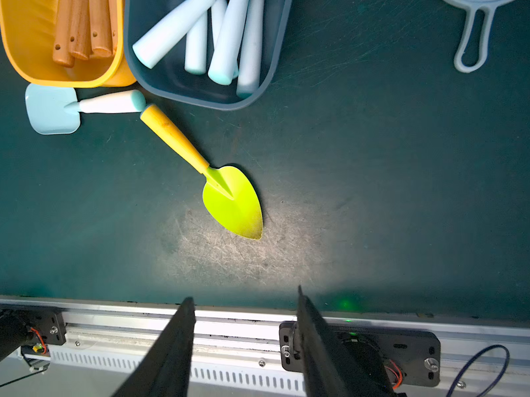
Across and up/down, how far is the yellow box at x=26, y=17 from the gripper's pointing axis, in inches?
left: 10.8 in and up: 5.5 in
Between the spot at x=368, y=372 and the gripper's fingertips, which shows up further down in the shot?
the spot at x=368, y=372
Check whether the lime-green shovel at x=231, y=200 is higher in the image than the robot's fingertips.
yes
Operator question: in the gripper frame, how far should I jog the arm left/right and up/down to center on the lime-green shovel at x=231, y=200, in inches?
left: 0.8 in and down: 2.5 in
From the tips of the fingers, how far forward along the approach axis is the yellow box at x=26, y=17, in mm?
about 269 mm
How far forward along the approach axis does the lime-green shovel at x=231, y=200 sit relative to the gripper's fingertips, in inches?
about 8.1 in
